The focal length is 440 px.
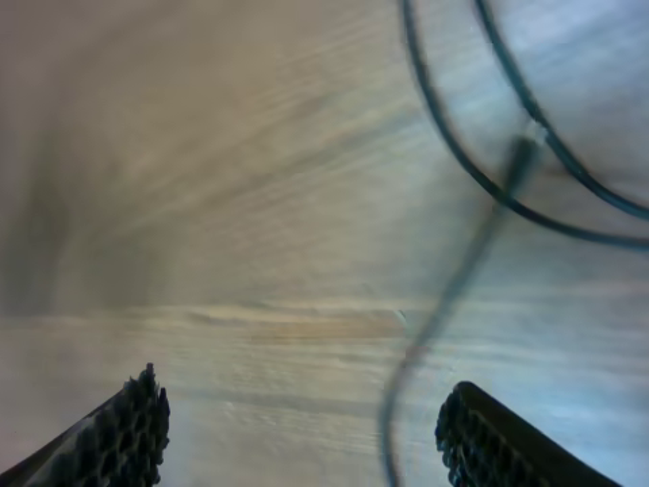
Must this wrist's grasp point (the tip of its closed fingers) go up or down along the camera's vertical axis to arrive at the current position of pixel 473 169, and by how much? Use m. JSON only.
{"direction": "up", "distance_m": 0.071}

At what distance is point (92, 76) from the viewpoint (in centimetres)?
32.9

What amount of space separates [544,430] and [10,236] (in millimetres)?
496

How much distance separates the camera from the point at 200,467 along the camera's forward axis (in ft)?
1.27

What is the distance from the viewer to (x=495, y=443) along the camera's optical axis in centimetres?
7.3

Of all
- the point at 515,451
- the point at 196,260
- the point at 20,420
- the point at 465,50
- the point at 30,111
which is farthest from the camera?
the point at 20,420

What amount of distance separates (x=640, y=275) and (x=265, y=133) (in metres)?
0.21

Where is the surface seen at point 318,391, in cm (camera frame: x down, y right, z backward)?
(10.2, -0.4, -30.2)

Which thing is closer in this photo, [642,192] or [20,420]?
[642,192]

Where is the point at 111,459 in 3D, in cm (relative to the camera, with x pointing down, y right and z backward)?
(3.3, -3.3, -6.7)

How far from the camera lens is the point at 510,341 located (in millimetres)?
235

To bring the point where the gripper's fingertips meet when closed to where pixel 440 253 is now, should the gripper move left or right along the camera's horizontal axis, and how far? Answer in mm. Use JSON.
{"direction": "right", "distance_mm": 65}

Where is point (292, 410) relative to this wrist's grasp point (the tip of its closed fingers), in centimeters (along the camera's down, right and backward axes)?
(8.7, -2.1, -22.3)

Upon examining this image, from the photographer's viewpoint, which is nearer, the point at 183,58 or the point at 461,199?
the point at 461,199

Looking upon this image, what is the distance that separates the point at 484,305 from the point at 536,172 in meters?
0.07

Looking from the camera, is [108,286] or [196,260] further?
[108,286]

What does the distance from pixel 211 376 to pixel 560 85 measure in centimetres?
30.5

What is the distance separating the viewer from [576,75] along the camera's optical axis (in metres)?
0.19

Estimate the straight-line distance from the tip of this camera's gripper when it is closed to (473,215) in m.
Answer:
0.16

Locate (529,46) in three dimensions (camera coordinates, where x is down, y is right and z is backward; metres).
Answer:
(-0.089, 0.092, -0.198)

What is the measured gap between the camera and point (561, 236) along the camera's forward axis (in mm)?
210

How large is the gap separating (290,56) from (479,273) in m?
0.16

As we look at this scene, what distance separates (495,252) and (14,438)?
2.103ft

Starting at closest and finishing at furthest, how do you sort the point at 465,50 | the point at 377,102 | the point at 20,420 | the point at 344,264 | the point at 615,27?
the point at 615,27, the point at 465,50, the point at 377,102, the point at 344,264, the point at 20,420

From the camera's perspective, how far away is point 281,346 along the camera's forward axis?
0.31m

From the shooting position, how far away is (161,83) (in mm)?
300

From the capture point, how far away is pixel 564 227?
0.687 ft
